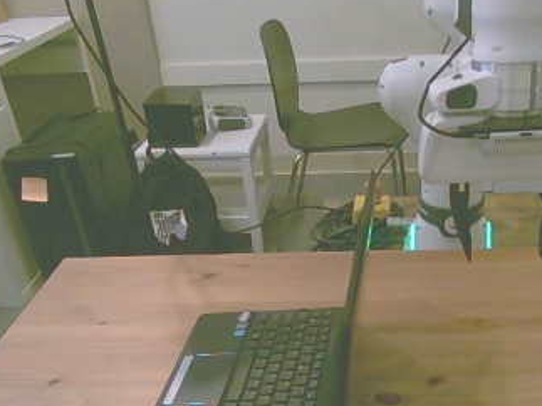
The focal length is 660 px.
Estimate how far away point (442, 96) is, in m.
0.657
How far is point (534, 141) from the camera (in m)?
0.692
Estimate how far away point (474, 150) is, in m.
0.694
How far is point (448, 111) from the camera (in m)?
0.661
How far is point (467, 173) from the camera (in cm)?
70.5
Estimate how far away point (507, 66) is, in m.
0.636
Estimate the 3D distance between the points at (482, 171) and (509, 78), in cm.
10.4
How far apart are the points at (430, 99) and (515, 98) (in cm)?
8.6
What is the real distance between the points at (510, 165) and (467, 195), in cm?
5.6
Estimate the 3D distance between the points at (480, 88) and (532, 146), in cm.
9.0
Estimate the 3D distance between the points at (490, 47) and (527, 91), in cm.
5.5
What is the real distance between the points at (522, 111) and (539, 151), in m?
0.060
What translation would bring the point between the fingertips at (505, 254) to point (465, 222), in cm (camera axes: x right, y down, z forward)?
-5.2, -3.4, -3.0
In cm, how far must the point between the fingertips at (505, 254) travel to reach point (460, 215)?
7.8
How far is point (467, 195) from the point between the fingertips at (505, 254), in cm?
9.2
